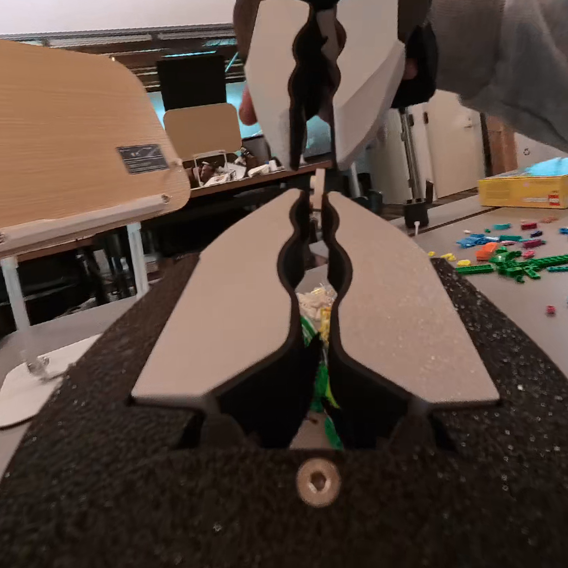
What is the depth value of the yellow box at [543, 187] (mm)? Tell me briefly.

The camera sees the yellow box at [543, 187] at a depth of 639 mm.

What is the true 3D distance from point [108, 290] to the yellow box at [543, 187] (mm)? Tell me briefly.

From point [108, 290] to the yellow box at [543, 187] it is 2135 mm.

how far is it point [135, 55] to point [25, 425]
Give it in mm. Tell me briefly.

The distance from point [135, 55] to point [25, 425] is 4185 mm.

